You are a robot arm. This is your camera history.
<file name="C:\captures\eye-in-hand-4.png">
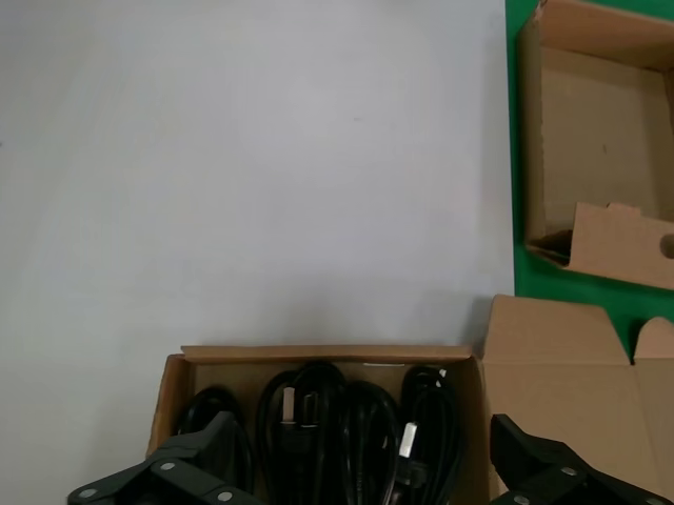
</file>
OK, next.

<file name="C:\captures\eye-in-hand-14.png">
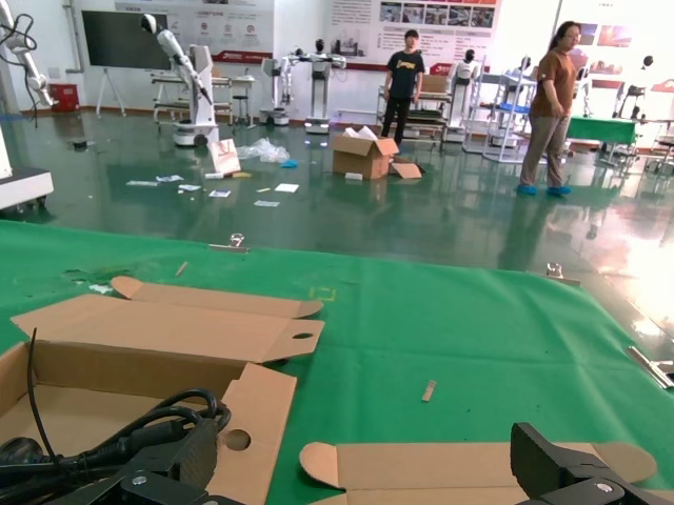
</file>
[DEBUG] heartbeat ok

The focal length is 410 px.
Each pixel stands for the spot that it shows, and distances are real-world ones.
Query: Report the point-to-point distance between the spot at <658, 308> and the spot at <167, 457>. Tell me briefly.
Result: It's about 275 centimetres.
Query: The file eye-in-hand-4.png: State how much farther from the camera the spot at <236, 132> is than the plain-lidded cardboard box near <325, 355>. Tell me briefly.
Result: Depth difference is 9 centimetres.
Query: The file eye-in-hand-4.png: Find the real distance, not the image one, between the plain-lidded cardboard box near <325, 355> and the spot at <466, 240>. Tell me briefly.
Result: ~16 centimetres
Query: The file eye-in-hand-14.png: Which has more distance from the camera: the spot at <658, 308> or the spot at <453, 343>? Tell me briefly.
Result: That would be the spot at <658, 308>.
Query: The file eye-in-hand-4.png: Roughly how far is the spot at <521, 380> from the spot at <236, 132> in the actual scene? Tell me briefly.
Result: My estimate is 28 centimetres.
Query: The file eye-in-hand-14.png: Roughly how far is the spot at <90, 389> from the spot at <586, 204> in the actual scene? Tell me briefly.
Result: Straight line: 434 centimetres.
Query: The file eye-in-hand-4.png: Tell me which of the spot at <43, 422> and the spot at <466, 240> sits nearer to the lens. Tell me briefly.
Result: Closer: the spot at <43, 422>
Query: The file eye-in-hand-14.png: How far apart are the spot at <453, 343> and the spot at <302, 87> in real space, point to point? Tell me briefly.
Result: Estimated: 592 centimetres.
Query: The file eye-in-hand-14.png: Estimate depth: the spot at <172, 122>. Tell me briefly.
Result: 571 centimetres from the camera.
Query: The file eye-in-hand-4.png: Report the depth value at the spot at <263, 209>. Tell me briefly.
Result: Roughly 32 centimetres from the viewpoint.
